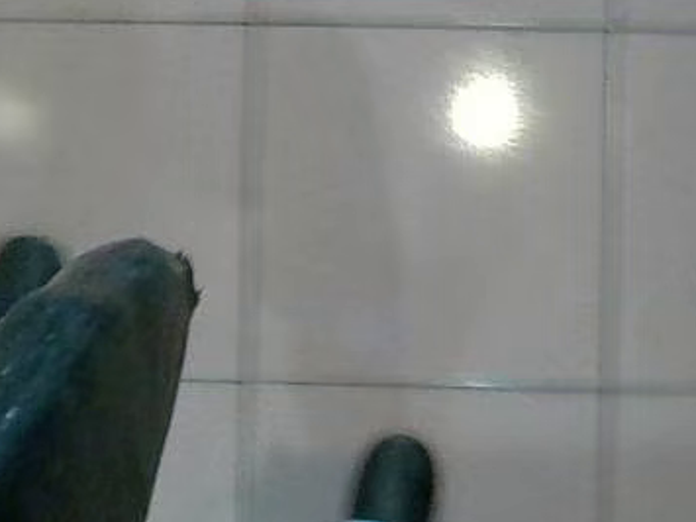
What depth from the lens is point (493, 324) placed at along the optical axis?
25.88 inches

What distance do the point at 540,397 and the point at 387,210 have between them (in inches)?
7.91

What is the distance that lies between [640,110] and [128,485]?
635mm

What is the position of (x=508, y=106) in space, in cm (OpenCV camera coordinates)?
(13.4, -12.8, 64.9)

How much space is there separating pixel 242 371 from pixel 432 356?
15.8cm

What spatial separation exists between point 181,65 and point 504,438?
0.410 m

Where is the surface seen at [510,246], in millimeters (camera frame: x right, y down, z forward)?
(136, -12, 654)

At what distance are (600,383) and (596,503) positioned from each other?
10.0 centimetres

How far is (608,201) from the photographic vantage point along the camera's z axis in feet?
2.112

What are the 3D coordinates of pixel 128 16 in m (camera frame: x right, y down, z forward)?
(-0.181, -0.203, 0.672)

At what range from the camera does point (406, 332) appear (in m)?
0.661

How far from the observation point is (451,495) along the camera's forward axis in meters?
0.661

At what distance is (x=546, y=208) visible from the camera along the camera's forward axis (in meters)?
0.650

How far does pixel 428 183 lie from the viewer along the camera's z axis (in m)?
0.658

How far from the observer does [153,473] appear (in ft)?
0.297

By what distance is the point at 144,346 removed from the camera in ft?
0.273

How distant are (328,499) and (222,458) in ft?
0.310

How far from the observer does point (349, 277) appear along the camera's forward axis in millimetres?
666
